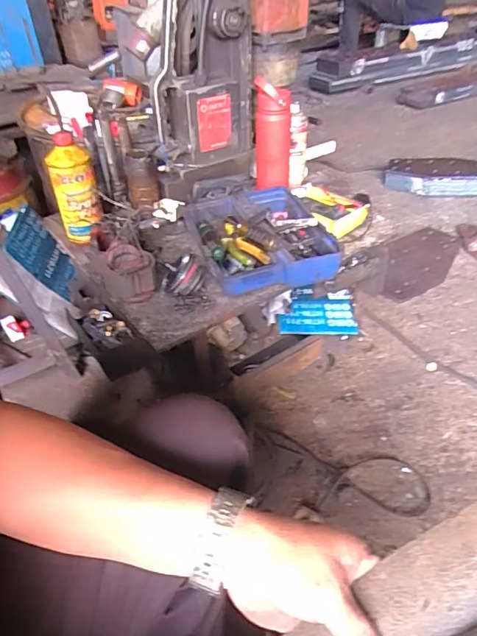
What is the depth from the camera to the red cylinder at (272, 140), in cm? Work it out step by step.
Edges: (265, 80), (266, 189)
Physical size across the line of sight ≈ 24.4 cm
Size in pixels = √((266 − 265)² + (189 − 80)²) = 109 px
Focal length ≈ 480 px
Depth = focal length × physical size / size in pixels = 480 × 24.4 / 109 = 107.4 cm
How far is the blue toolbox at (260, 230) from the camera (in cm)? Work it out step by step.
Edges: (195, 242), (337, 242)
Physical size across the line of sight ≈ 28.2 cm
Size in pixels = 337 − 195 = 142 px
Depth = focal length × physical size / size in pixels = 480 × 28.2 / 142 = 95.3 cm
